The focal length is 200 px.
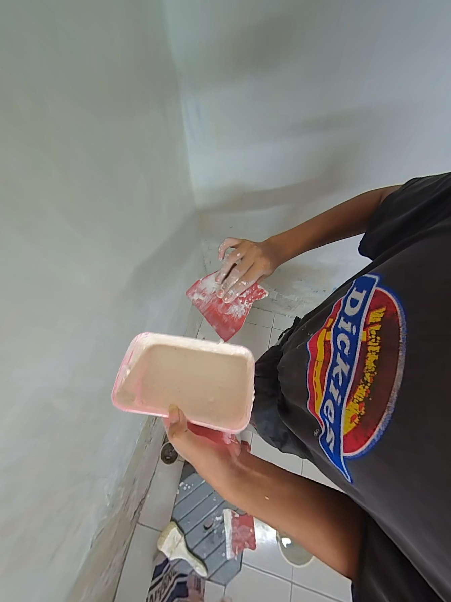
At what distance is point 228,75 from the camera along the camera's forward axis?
1.288 ft

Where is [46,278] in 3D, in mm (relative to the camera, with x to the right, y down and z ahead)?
(-251, -31, 280)

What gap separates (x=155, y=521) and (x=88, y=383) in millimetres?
1137

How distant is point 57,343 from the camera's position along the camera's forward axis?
0.321 m

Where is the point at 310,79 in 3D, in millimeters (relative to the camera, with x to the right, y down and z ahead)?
(148, -384, 346)

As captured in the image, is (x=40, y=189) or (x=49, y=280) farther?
(x=49, y=280)

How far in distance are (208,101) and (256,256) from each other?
1.492 ft

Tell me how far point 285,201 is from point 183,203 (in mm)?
369

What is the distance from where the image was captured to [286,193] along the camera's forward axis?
65.7cm

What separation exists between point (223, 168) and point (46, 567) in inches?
43.78

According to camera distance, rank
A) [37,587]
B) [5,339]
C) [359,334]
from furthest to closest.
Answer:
[37,587], [5,339], [359,334]

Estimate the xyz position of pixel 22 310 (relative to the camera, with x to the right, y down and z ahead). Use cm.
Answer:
(-26.3, 1.2, 25.9)

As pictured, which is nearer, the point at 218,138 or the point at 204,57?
the point at 204,57

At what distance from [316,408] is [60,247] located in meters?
0.408

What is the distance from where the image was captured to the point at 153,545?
1001mm

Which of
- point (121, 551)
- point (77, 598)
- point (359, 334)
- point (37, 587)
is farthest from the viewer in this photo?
point (121, 551)

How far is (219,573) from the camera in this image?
64.9 cm

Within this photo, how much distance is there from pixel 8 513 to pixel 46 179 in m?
0.496

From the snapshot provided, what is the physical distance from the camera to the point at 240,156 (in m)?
0.590

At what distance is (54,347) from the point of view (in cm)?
31.8

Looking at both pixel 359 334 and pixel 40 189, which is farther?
pixel 40 189

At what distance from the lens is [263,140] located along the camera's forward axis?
1.701 feet

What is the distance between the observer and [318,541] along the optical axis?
243 mm
